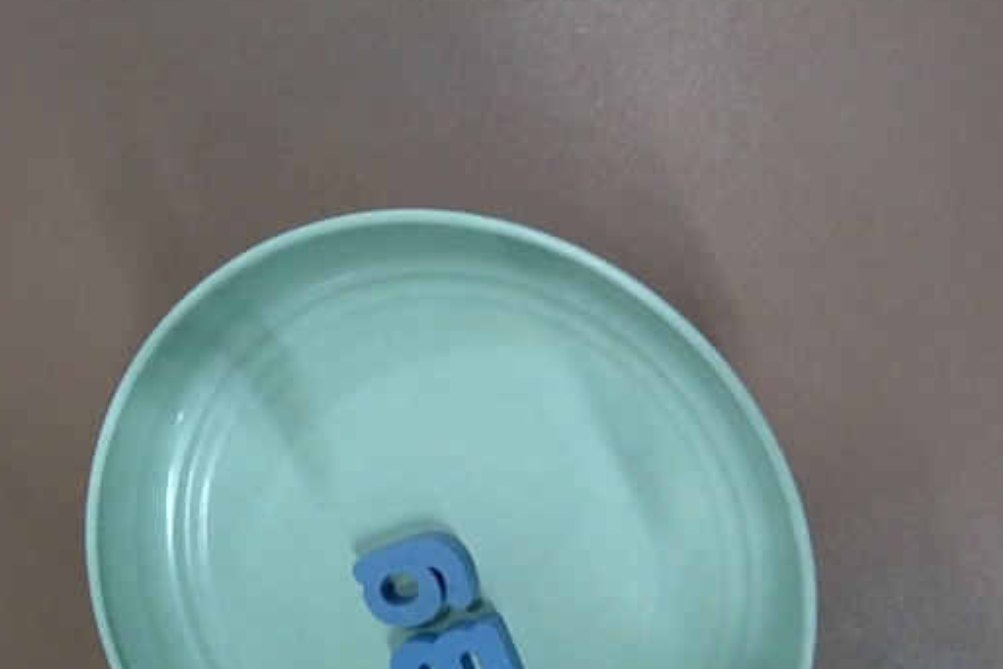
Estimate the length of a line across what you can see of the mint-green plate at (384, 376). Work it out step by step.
Actual size: about 19.5 cm
Edges: (88, 560), (810, 560)
Size in pixels = 810 - 88 = 722 px
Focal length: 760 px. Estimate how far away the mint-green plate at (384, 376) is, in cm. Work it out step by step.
Distance from the camera = focal length * actual size / size in pixels = 760 * 19.5 / 722 = 20.5 cm
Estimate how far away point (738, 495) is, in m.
0.20
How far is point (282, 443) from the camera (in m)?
0.22
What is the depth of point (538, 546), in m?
0.21
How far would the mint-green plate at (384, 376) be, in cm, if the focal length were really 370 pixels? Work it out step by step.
Distance from the camera = focal length * actual size / size in pixels = 370 * 19.5 / 722 = 10.0 cm
